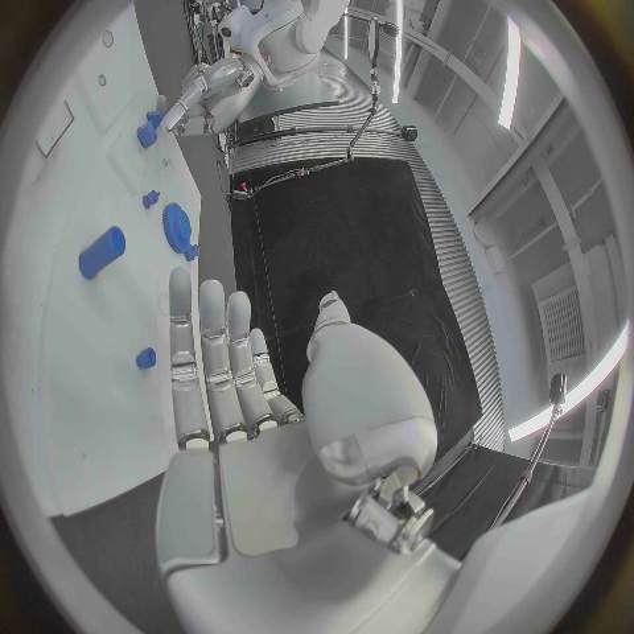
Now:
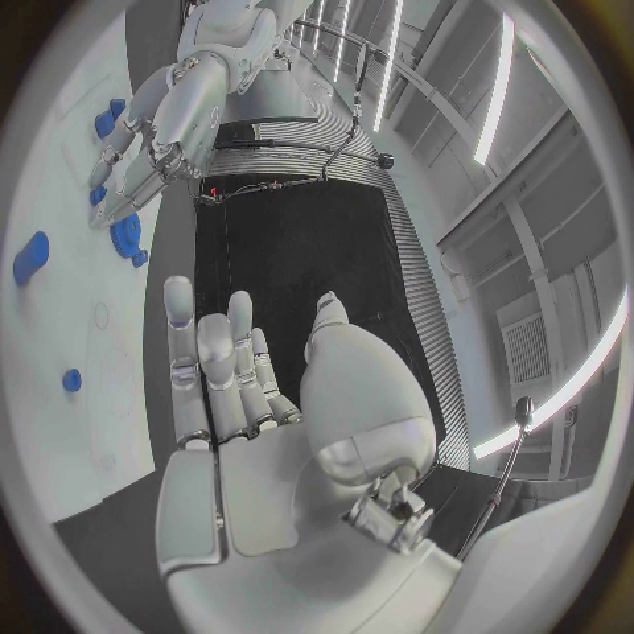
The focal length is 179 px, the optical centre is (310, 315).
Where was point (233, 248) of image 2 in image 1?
[266, 238]
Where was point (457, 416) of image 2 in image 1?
[493, 396]
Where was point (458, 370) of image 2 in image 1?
[495, 347]
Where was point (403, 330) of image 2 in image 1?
[438, 307]
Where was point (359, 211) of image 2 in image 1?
[387, 188]
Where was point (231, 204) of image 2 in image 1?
[261, 196]
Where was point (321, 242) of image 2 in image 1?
[352, 222]
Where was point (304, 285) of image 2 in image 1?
[338, 267]
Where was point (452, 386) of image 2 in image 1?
[488, 364]
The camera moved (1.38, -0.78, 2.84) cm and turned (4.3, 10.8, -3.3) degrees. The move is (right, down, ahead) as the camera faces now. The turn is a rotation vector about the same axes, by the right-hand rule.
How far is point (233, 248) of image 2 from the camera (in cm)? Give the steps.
In image 1: (266, 238)
Lens distortion: too large to triangulate
Depth by eye ≈ 90.5 cm
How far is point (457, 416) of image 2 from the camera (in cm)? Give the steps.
In image 1: (493, 396)
Lens distortion: too large to triangulate
Depth by eye ≈ 131.2 cm
